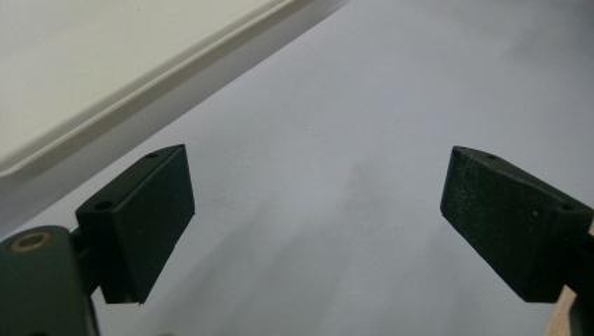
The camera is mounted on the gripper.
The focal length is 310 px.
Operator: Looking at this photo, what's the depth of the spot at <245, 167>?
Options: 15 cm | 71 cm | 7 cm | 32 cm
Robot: 15 cm
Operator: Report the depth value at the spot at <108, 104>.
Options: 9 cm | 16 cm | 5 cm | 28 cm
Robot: 16 cm
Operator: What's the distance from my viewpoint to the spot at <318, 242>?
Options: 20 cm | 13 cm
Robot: 13 cm
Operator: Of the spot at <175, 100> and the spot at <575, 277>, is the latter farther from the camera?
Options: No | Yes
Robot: No
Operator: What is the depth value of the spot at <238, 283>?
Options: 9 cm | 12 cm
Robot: 12 cm
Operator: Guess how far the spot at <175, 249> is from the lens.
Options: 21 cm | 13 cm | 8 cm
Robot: 13 cm
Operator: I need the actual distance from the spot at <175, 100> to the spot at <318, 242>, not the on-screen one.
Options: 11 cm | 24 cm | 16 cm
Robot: 11 cm
